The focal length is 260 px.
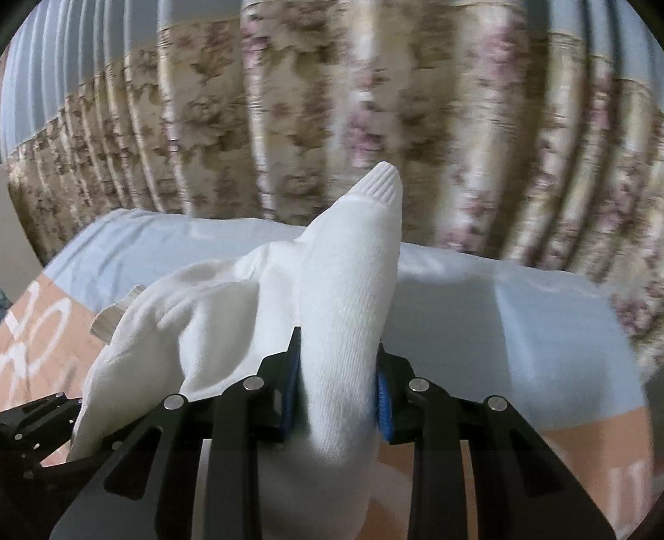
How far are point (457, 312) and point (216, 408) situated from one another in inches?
9.80

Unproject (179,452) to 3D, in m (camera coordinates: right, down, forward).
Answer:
(-0.041, 0.049, 0.050)

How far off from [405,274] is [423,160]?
0.300m

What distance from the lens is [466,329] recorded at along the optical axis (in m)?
0.235

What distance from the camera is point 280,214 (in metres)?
0.605

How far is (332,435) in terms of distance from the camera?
80 mm

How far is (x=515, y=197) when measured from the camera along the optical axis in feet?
1.335

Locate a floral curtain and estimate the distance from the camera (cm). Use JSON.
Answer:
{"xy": [332, 115], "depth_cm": 48.0}

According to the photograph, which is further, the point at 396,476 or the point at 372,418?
the point at 396,476

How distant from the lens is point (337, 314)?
0.112 metres

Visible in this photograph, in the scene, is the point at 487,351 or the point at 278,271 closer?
the point at 278,271

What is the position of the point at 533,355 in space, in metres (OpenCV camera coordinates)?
(0.205, 0.087, 0.201)

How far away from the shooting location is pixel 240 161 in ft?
1.968

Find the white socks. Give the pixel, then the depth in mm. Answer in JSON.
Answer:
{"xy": [349, 304], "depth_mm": 113}

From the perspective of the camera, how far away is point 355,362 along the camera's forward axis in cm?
9.9

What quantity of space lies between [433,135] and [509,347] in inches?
15.95

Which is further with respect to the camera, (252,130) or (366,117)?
(252,130)

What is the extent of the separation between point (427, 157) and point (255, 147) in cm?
35.3

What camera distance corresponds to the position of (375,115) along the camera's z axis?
1.178 feet
